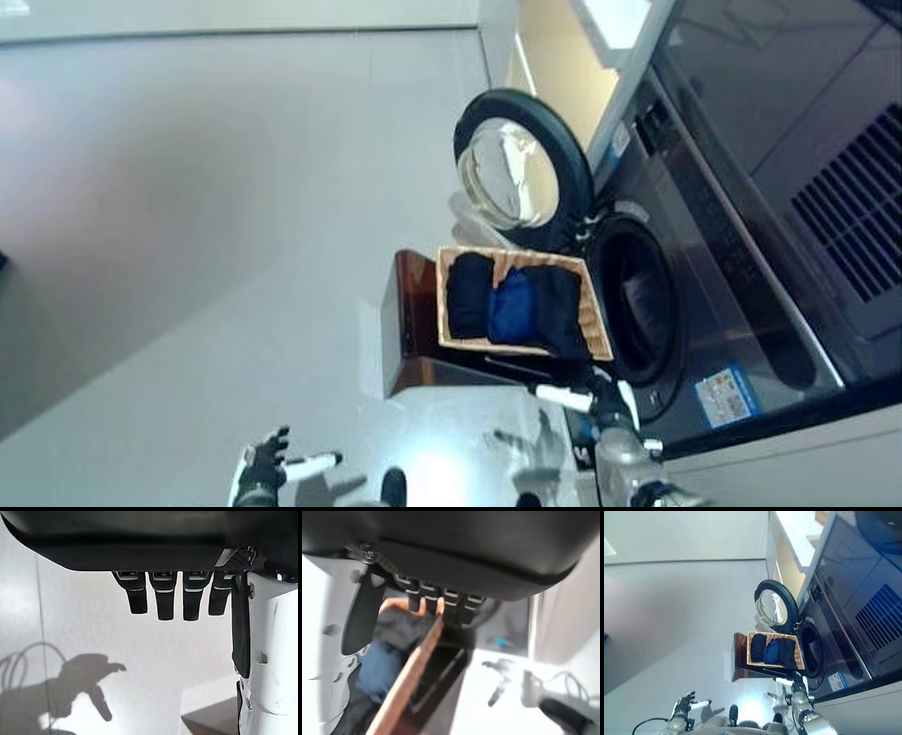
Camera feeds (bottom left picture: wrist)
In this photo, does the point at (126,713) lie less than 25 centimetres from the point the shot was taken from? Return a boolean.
false
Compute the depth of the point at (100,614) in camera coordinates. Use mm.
646
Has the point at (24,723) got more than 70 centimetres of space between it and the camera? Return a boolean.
false
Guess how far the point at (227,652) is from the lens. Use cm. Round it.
69
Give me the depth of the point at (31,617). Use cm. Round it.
61
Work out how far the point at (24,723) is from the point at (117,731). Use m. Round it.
0.20
